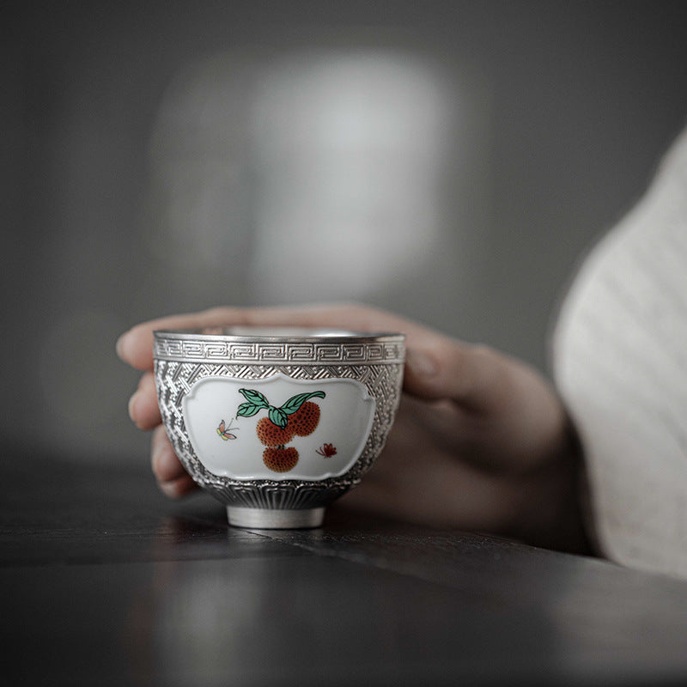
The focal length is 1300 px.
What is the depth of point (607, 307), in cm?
53.2
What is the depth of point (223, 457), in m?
0.364
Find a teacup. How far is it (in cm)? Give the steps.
Position in the image: (277, 415)
Edge pixels: (162, 415), (394, 415)
Apparent span = 394 - 162 = 232 px
Actual span ≈ 6.5 cm
Distance = focal length · actual span / apparent span = 1300 · 6.5 / 232 = 36.4 cm
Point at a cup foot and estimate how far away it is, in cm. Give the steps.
Position in the image: (275, 518)
Edge pixels: (227, 517), (323, 519)
Apparent span = √((323 - 227)² + (519 - 517)²) = 96 px
Actual span ≈ 2.8 cm
Distance = focal length · actual span / apparent span = 1300 · 2.8 / 96 = 37.9 cm
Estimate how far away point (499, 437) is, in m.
0.478
